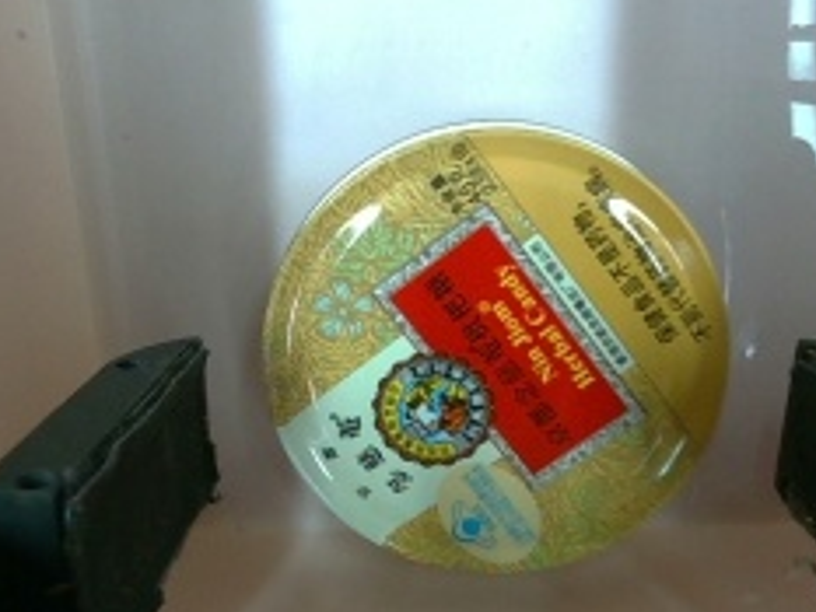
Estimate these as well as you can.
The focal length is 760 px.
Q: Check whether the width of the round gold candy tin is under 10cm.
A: Yes.
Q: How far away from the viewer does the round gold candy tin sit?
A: Approximately 11.1cm.
